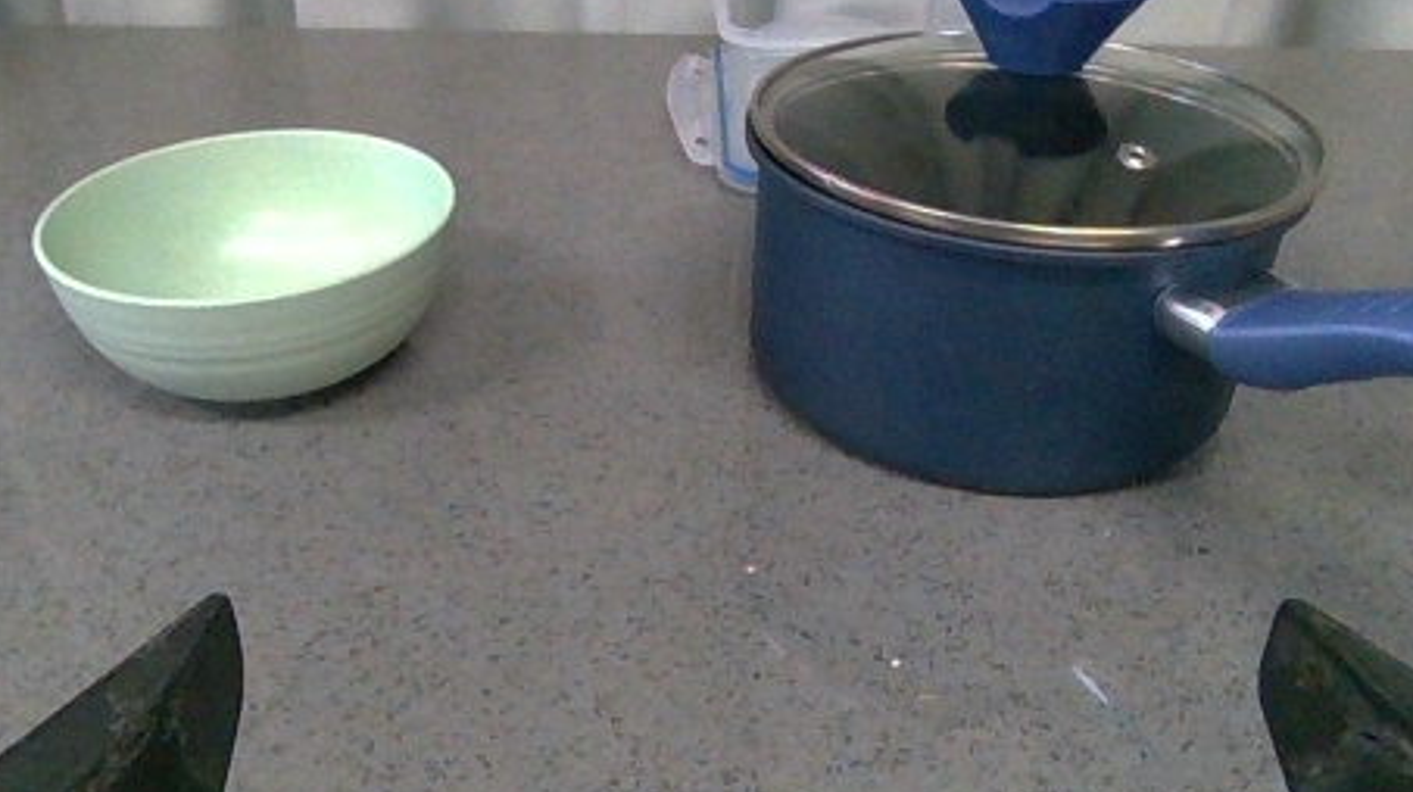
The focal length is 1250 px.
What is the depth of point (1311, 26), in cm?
79.0
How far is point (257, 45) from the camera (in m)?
0.754
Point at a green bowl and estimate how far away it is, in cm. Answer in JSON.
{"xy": [244, 257], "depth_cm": 46.8}
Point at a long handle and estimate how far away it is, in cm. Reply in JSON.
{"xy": [1402, 347], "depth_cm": 27.2}
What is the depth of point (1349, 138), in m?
0.621
